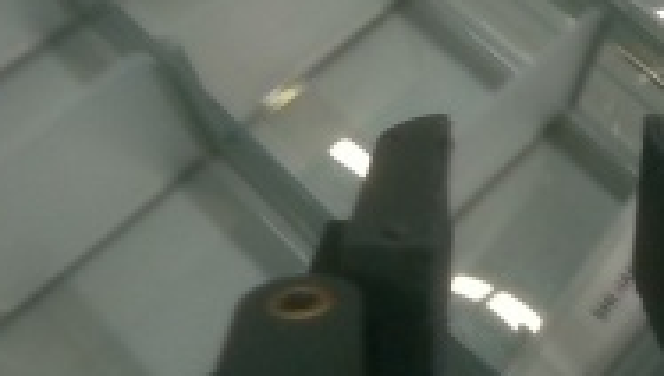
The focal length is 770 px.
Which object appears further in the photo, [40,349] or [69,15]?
[69,15]

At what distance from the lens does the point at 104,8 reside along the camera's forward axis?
17.3cm

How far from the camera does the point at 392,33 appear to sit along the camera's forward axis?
0.593 ft

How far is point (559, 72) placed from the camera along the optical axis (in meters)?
0.147

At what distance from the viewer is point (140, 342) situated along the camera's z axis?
16.1 cm

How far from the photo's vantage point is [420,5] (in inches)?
7.20

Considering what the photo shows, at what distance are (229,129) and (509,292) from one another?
0.214 ft

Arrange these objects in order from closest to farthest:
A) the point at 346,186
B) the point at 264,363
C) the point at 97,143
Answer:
the point at 264,363 < the point at 97,143 < the point at 346,186

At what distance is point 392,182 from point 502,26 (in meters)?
0.109

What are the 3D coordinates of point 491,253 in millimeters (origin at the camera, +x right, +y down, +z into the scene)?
(34, 14, 160)

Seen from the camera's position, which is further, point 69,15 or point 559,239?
point 69,15

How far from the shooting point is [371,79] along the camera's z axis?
0.177 m

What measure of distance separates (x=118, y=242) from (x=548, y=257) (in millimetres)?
88

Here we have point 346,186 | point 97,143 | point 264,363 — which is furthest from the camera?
point 346,186

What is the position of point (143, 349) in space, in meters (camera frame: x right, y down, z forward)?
(-0.035, 0.031, 0.160)

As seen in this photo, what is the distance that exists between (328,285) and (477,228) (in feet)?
0.312

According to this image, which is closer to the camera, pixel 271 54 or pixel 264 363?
pixel 264 363

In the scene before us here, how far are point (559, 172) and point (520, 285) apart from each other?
0.027 metres

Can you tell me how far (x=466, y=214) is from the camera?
0.537ft

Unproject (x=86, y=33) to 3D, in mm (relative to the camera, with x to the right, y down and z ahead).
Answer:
(-55, -36, 188)

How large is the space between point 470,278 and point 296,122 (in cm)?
5.1

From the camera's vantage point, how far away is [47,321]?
16.4 cm

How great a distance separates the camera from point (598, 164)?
6.49 inches
